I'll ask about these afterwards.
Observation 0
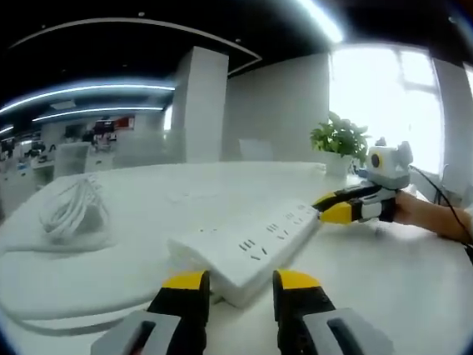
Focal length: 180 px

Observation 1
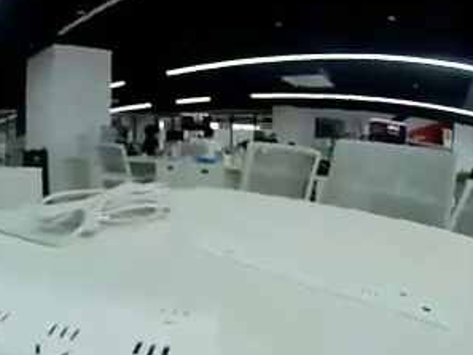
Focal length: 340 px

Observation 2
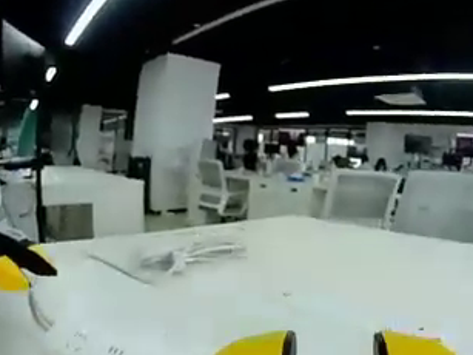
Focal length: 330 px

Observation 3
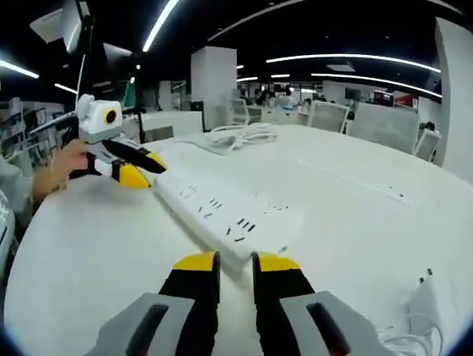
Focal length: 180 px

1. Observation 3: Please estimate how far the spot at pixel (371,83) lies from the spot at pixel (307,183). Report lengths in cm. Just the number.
541.0
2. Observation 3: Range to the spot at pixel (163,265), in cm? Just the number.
14.1
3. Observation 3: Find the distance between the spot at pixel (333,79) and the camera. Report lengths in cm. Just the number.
408.9
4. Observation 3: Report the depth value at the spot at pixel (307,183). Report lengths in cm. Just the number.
29.2
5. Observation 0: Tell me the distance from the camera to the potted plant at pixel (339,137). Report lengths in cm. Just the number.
80.3
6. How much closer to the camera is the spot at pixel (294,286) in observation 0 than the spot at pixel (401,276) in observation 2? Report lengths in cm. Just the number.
42.8
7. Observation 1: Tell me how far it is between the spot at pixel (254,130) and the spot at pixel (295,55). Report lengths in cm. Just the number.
140.8
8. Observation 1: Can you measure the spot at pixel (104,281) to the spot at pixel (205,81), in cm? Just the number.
529.3
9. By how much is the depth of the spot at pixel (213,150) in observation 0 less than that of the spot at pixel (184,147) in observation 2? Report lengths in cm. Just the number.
190.7
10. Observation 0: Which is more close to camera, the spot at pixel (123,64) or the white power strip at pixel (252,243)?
white power strip at pixel (252,243)
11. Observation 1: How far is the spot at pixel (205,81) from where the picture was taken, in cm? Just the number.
529.8
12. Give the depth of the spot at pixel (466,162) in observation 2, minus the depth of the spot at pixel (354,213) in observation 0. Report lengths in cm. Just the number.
305.9
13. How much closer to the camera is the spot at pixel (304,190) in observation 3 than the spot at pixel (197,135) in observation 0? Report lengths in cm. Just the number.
247.5
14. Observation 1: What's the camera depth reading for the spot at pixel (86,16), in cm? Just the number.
366.4
